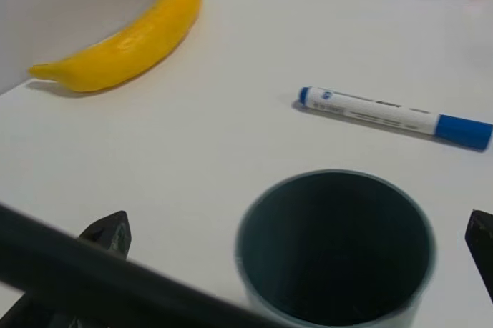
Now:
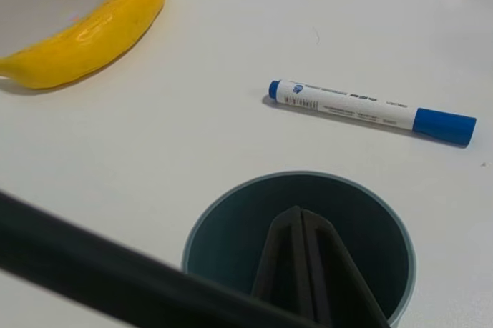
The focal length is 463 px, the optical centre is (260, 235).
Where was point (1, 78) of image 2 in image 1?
[50, 82]
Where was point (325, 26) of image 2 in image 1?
[351, 35]
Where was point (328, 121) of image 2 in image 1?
[354, 125]
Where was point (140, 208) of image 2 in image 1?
[180, 203]
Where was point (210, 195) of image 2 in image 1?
[244, 192]
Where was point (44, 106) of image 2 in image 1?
[89, 108]
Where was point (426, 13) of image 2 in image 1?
[449, 24]
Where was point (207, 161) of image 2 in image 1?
[241, 161]
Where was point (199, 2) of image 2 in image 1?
[232, 11]
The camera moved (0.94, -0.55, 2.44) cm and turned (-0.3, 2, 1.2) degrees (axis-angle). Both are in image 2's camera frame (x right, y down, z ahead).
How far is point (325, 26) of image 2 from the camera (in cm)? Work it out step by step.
Same point in image 1: (351, 35)
Lens distortion: small
Without the rotation = (351, 35) rotated by (0.3, -2, -1.2) degrees = (330, 32)
Shift in y = 32 - 26 = 6 px, too small to triangulate
Depth by eye ≈ 39.7 cm
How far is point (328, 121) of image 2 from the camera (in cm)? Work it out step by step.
Same point in image 1: (354, 125)
Lens distortion: small
Without the rotation = (354, 125) rotated by (0.3, -2, -1.2) degrees = (335, 121)
Shift in x = 335 - 328 = 7 px, too small to triangulate
Depth by eye ≈ 32.8 cm
